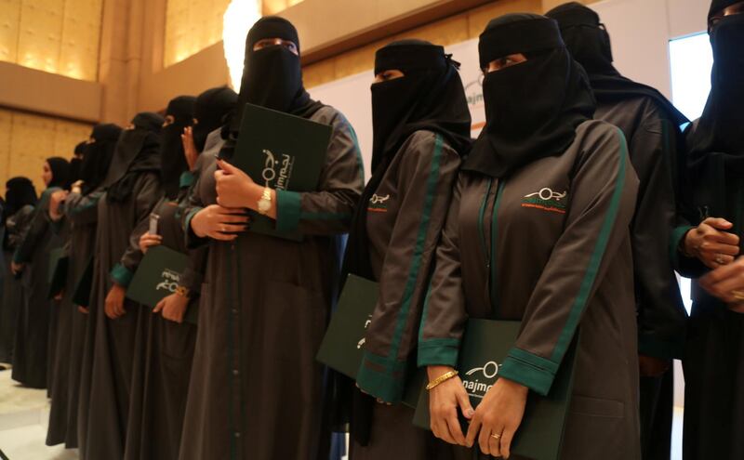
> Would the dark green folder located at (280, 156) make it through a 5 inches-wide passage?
no
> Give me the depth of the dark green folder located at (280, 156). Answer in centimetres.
214 centimetres
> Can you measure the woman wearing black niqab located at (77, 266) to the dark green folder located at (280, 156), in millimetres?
1816 millimetres
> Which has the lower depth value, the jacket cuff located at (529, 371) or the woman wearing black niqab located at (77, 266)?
the jacket cuff
